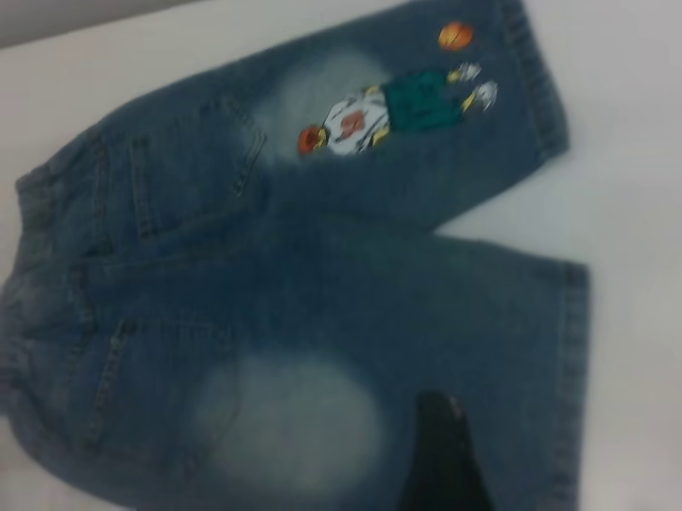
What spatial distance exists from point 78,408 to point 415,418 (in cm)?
29.1

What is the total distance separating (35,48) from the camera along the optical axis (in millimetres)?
757

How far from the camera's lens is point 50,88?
71.9cm

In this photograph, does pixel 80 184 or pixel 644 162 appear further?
pixel 80 184

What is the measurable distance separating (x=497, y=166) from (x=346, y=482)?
249mm

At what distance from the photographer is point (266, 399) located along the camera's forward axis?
47.9 cm

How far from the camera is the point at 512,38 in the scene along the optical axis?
515mm

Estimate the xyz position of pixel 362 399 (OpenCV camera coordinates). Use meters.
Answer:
(0.019, 0.095, 0.449)

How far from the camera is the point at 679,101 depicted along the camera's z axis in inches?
17.51

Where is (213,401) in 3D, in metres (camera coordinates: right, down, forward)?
(-0.093, 0.107, 0.496)

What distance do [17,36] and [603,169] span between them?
2.422 ft

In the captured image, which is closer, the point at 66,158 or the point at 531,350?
the point at 531,350

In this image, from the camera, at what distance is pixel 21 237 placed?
649 millimetres

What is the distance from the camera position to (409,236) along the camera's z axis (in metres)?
0.480

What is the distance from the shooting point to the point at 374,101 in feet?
1.767

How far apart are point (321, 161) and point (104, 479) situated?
12.10 inches

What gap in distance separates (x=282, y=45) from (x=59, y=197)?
0.874ft

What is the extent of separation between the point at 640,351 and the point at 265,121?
0.356 m

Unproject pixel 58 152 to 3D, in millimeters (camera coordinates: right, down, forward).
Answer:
(-283, -112, 666)

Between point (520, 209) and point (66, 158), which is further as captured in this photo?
point (66, 158)

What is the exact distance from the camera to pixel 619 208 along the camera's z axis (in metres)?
0.435
